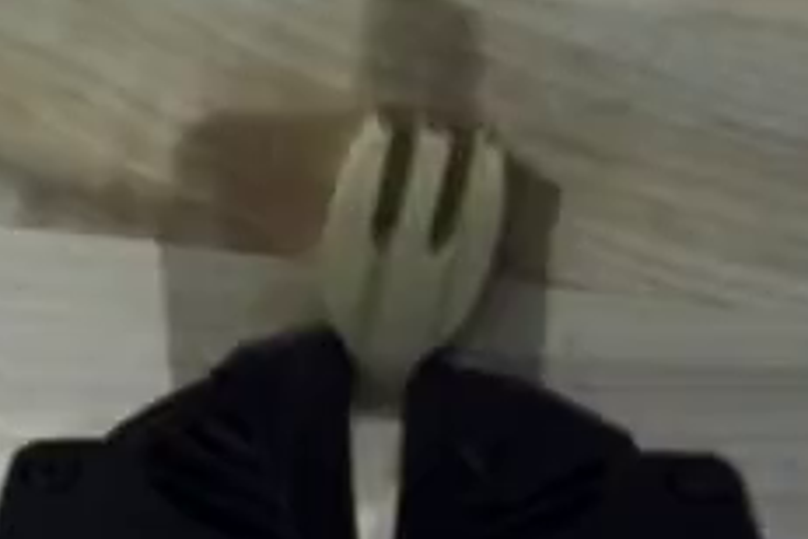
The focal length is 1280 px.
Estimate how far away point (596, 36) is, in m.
0.176
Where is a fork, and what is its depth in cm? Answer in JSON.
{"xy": [404, 232], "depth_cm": 19.9}
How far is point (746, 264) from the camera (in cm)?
19.6
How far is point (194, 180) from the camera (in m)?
0.189
